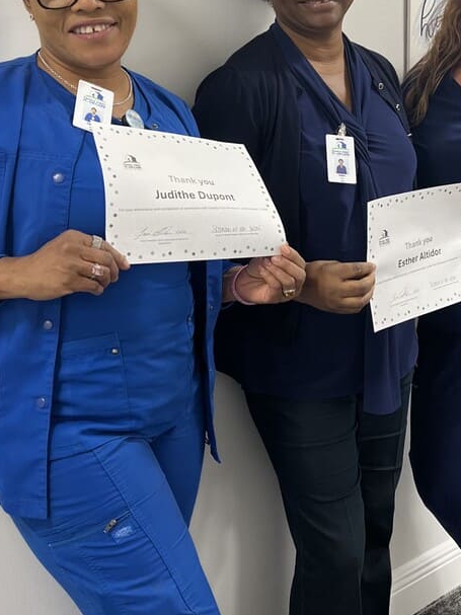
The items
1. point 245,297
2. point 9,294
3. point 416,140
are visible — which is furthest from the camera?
point 416,140

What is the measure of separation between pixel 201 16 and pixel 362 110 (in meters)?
0.37

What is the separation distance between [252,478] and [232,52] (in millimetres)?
929

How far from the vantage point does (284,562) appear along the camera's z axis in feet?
6.85

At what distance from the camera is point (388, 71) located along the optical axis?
5.79ft

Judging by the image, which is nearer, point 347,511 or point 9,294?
point 9,294

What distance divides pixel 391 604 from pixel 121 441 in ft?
4.31

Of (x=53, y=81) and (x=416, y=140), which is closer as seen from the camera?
(x=53, y=81)

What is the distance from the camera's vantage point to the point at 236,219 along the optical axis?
52.1 inches

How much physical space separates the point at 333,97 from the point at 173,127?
36 cm

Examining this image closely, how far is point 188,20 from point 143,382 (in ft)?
2.43

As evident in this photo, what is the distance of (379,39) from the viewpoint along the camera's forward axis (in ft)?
6.48

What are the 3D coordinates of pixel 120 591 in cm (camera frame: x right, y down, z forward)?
(-16, 40, 132)

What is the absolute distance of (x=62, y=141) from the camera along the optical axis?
1225mm

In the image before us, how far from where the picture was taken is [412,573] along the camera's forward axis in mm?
2382

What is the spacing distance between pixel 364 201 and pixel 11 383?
2.31ft

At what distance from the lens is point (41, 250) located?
1.18 metres

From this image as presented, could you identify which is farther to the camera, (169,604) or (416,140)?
(416,140)

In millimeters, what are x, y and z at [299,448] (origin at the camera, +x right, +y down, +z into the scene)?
(131, 261, 1664)

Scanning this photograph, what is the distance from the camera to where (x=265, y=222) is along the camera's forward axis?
1.37 meters

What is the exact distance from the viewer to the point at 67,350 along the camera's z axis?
50.0 inches

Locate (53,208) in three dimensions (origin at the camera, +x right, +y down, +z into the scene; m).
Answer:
(-0.25, -0.14, 1.23)

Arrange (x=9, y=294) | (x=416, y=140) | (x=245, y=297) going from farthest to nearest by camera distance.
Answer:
1. (x=416, y=140)
2. (x=245, y=297)
3. (x=9, y=294)
